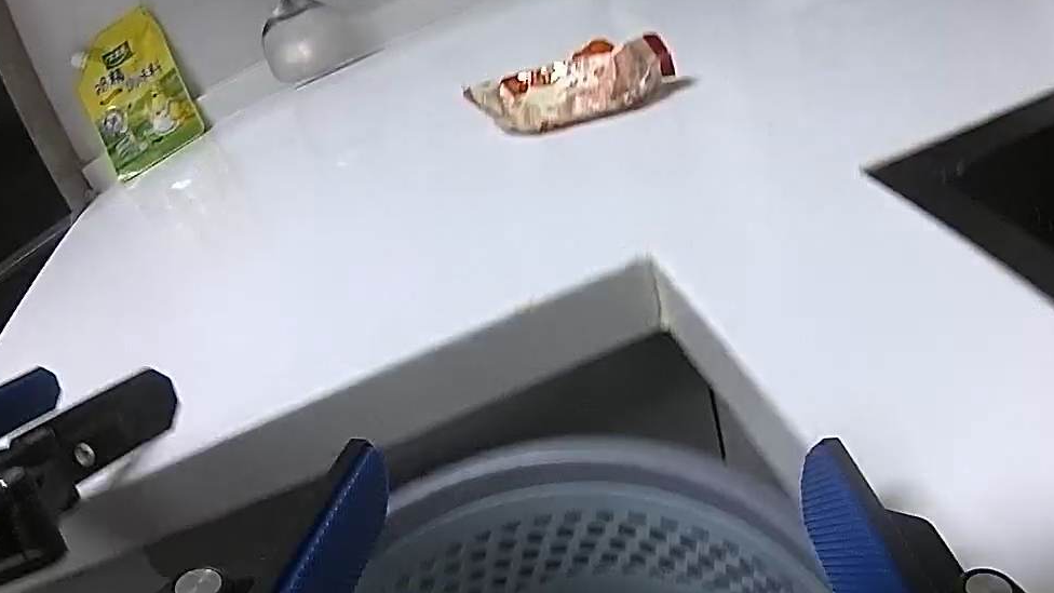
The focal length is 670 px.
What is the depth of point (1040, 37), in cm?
32.6
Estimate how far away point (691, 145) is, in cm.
30.9
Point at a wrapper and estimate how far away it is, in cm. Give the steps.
Position in the image: (605, 76)
Endpoints: (488, 115), (670, 54)
Apparent span = √((670 - 488)² + (115 - 54)²) = 192 px
Actual span ≈ 10.8 cm
Distance = focal length · actual span / apparent span = 670 · 10.8 / 192 = 37.7 cm
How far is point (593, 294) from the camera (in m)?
0.25
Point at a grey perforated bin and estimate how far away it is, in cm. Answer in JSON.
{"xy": [611, 574], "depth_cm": 31.0}
